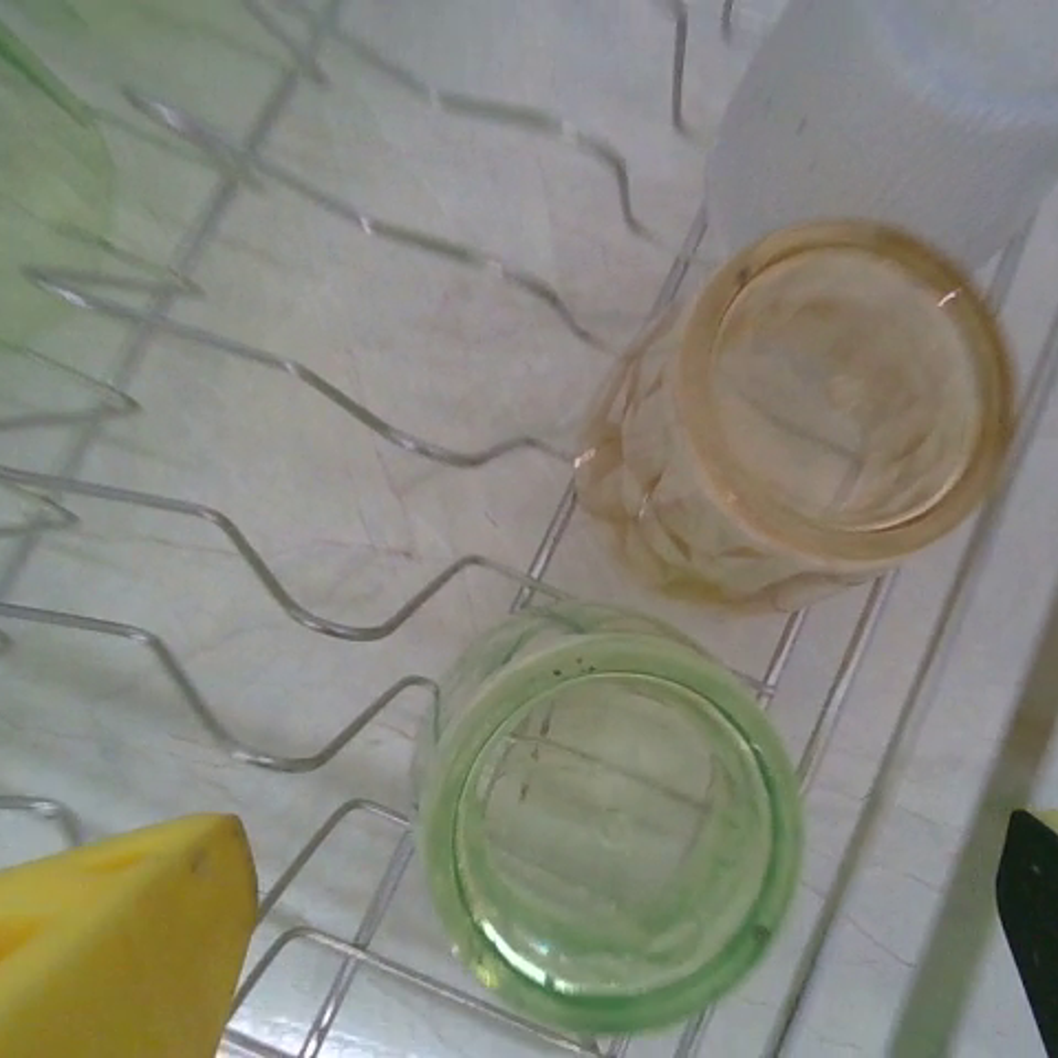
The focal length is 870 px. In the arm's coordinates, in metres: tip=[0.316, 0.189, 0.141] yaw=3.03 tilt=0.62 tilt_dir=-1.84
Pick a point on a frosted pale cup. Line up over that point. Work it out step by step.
Frosted pale cup: at (913, 100)
Going straight down, the gripper lands at: (568, 745)
Error right in the picture ≈ 0.052 m
Error up in the picture ≈ 0.112 m
Picture right, in the arm's axes = (cos(yaw), sin(yaw)) = (cos(3.03), sin(3.03)) = (-0.994, 0.111)
Picture up, in the arm's axes = (-sin(yaw), cos(yaw)) = (-0.111, -0.994)
Move = error right · picture right + error up · picture up = 0.052 · (-0.994, 0.111) + 0.112 · (-0.111, -0.994) = (-0.064, -0.106) m
Target = tip + move = (0.316, 0.189) + (-0.064, -0.106) = (0.252, 0.083) m
Distance to move = √((-0.064)² + (-0.106)²) = 0.124 m
Lined up to begin with (within 0.02 m)? 0.124 ≥ 0.02, so no
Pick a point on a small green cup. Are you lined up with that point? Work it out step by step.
Small green cup: at (609, 816)
Going straight down, the gripper lands at: (568, 745)
Error right in the picture ≈ 0.011 m
Error up in the picture ≈ -0.018 m
Picture right, in the arm's axes = (cos(yaw), sin(yaw)) = (cos(3.03), sin(3.03)) = (-0.994, 0.111)
Picture up, in the arm's axes = (-sin(yaw), cos(yaw)) = (-0.111, -0.994)
Move = error right · picture right + error up · picture up = 0.011 · (-0.994, 0.111) + (-0.018) · (-0.111, -0.994) = (-0.009, 0.019) m
Target = tip + move = (0.316, 0.189) + (-0.009, 0.019) = (0.307, 0.208) m
Distance to move = √((-0.009)² + 0.019²) = 0.021 m
Lined up (within 0.02 m)? 0.021 ≥ 0.02, so no
